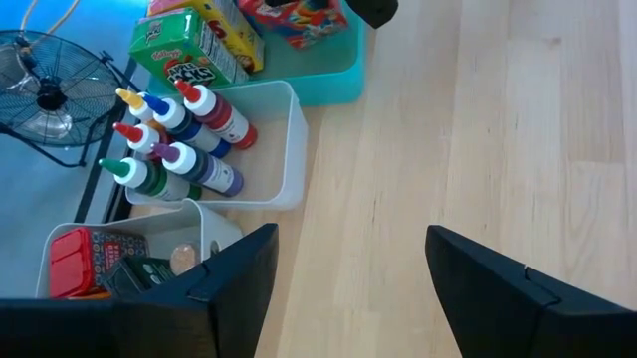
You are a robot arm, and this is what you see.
the red-capped bottle at pixel (211, 108) fingertip range - 10.0 inches.
gripper approach distance the box at pixel (177, 49) - 9.5 inches.
finger-to-red cap at pixel (189, 90) gap - 9.9 inches.
